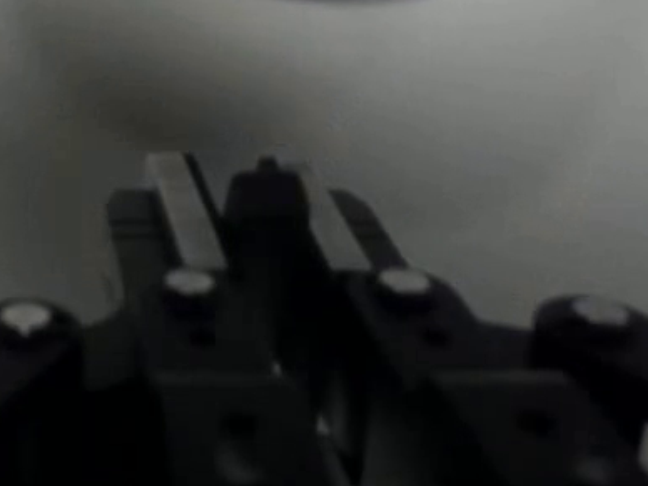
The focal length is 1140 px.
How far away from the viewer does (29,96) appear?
35.9cm

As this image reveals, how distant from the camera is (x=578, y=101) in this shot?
0.397 meters

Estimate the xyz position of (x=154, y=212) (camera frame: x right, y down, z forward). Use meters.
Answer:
(-0.022, -0.004, 0.153)

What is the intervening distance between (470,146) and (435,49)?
0.110ft

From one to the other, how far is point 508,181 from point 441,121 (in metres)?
0.027

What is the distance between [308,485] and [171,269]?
42mm

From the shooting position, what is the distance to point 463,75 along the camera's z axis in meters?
0.391

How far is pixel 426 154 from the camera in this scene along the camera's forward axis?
383 mm

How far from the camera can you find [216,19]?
14.84 inches

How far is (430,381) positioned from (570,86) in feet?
0.979

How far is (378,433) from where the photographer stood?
12.6 cm

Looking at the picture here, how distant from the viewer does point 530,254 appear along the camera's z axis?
384mm

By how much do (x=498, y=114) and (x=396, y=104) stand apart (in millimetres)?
32

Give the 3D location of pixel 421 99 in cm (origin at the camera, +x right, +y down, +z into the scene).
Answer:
(3.0, -4.7, 38.6)

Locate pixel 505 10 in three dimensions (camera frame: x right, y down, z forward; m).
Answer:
(0.057, -0.077, 0.398)

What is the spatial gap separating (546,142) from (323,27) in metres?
0.078

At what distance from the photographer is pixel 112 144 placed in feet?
1.188

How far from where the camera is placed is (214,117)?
1.217ft
